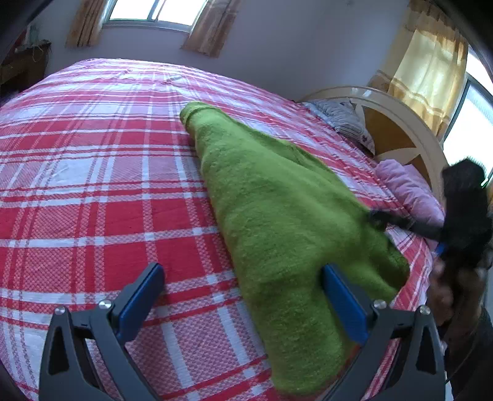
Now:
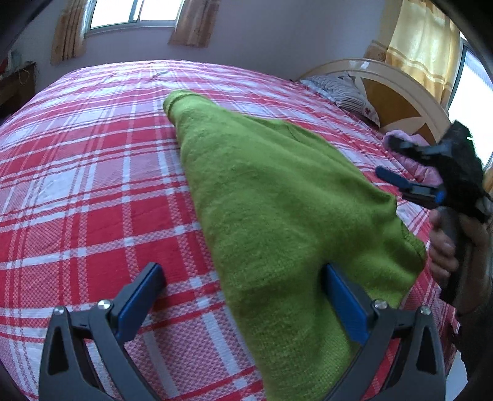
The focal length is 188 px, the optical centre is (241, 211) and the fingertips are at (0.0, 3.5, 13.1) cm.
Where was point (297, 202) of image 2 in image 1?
[305, 212]
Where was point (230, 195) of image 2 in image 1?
[250, 204]
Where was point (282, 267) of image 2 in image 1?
[294, 264]
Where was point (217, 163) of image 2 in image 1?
[239, 176]
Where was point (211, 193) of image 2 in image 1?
[234, 202]
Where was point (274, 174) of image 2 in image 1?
[286, 189]
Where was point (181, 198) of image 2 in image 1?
[198, 203]
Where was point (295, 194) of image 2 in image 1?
[303, 206]
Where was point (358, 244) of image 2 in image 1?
[350, 255]
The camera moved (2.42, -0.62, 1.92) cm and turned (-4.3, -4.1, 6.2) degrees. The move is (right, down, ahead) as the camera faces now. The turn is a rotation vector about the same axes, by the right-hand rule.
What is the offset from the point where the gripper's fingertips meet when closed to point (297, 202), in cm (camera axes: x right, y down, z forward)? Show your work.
In image 1: (305, 212)
Lens distortion: small
Without the rotation = (305, 212) rotated by (4.3, 4.1, -6.2) degrees = (320, 190)
Disparity in x = 320 - 297 = 23 px
Pixels from centre = 320 - 241 = 79 px
Depth = (focal length × move right - pixels from centre × move ahead) / disparity = (188 × 2.42 - 79 × 1.92) / 23 = (454.96 - 151.68) / 23 = 303.28 / 23 = 13.2 cm
Right of the camera ≈ 4.1 cm
Down from the camera ≈ -0.7 cm
Offset = (right, down, depth) - fingertips = (4.1, -0.7, 13.2) - (0.0, 3.5, 13.1) = (4.1, -4.2, 0.1) cm
Would closing now pinch that exact spot? no
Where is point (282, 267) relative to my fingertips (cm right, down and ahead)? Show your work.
In image 1: (294, 264)
Lens distortion: small
Without the rotation = (294, 264) rotated by (4.3, 4.1, -6.2) degrees = (313, 243)
Disparity in x = 313 - 282 = 31 px
Pixels from centre = 313 - 241 = 72 px
Depth = (focal length × move right - pixels from centre × move ahead) / disparity = (188 × 2.42 - 72 × 1.92) / 31 = (454.96 - 138.24) / 31 = 316.72 / 31 = 10.2 cm
Right of the camera ≈ 2.3 cm
Down from the camera ≈ 3.2 cm
Offset = (right, down, depth) - fingertips = (2.3, 3.2, 10.2) - (0.0, 3.5, 13.1) = (2.3, -0.3, -2.9) cm
Would closing now pinch that exact spot? maybe
